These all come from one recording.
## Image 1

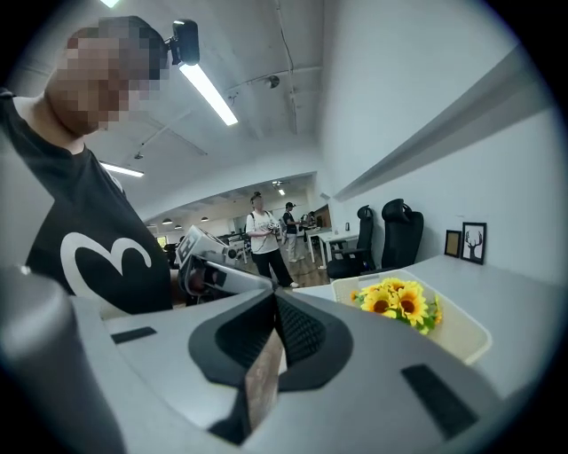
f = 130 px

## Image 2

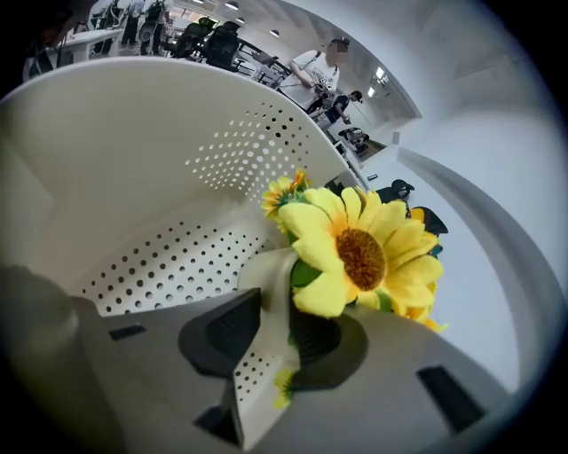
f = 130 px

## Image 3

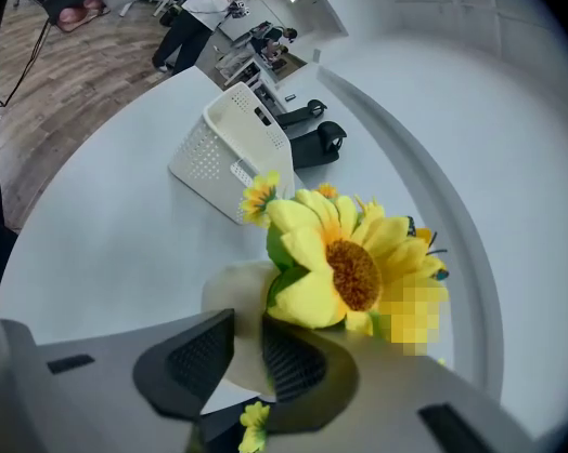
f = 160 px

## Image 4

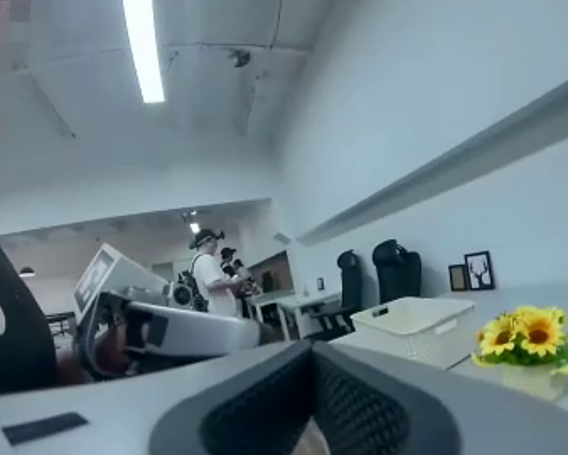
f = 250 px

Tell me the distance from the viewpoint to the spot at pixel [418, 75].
around 1.05 m

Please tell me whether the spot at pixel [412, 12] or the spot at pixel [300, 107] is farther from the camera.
the spot at pixel [300, 107]

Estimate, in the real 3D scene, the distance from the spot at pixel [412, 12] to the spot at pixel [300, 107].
around 1.63 m

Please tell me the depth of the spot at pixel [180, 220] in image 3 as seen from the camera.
around 0.25 m

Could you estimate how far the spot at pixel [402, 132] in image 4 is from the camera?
around 1.26 m

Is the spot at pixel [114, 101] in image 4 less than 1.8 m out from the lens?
no

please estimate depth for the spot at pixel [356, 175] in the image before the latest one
around 1.02 m

